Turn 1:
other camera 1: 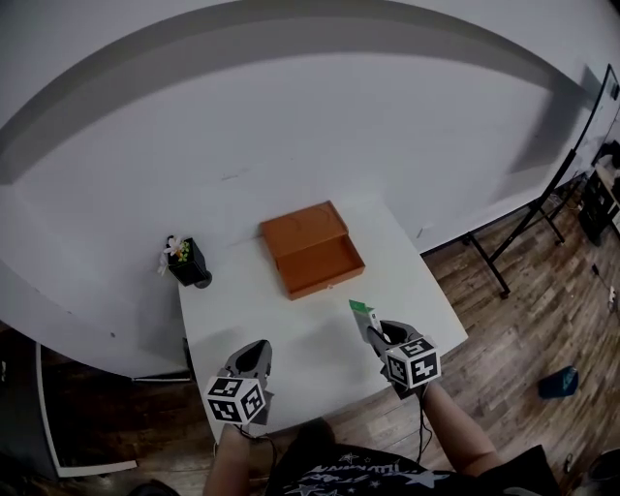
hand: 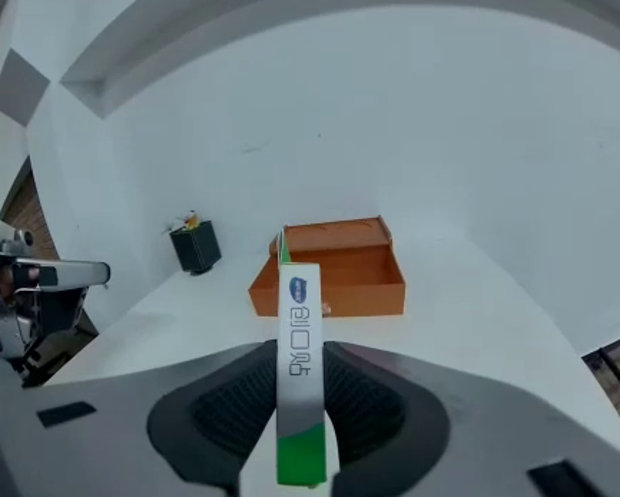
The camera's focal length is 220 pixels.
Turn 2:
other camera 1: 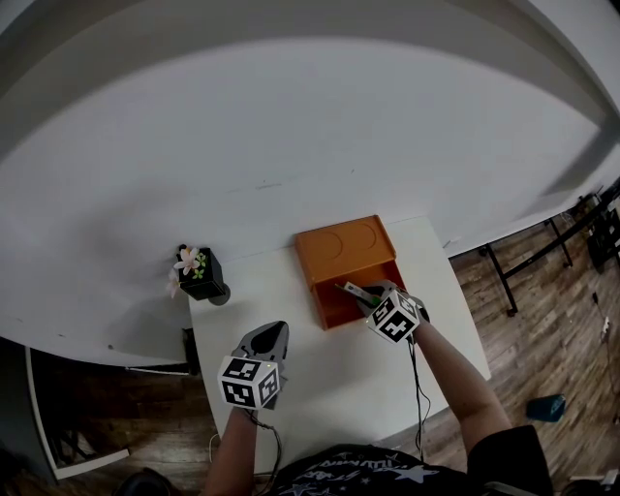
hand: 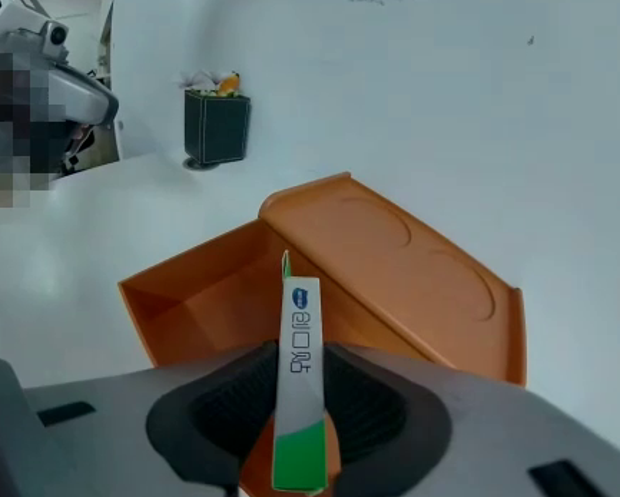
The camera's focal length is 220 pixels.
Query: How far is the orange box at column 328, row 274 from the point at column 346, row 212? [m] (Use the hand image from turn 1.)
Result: Approximately 0.17 m.
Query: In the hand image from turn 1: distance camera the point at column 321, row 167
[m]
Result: Estimated at 0.51 m.
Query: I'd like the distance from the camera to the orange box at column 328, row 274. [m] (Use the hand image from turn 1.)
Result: 0.47 m, roughly.
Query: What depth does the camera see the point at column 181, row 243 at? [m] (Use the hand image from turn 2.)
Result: 0.23 m, roughly.
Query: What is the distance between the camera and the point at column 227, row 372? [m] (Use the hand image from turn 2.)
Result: Depth: 0.07 m.
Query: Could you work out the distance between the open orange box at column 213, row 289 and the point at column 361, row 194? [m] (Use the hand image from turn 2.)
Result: Around 0.19 m.
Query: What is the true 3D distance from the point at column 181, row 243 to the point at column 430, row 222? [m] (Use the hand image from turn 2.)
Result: About 0.29 m apart.
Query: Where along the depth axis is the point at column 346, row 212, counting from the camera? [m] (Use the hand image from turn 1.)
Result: The point at column 346, row 212 sits about 0.54 m away.
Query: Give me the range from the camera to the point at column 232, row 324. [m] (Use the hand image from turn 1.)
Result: Around 0.37 m.
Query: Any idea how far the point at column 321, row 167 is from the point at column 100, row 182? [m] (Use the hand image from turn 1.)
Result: Close to 0.81 m.
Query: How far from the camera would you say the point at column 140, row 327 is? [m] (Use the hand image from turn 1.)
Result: The camera is 0.38 m from the point at column 140, row 327.
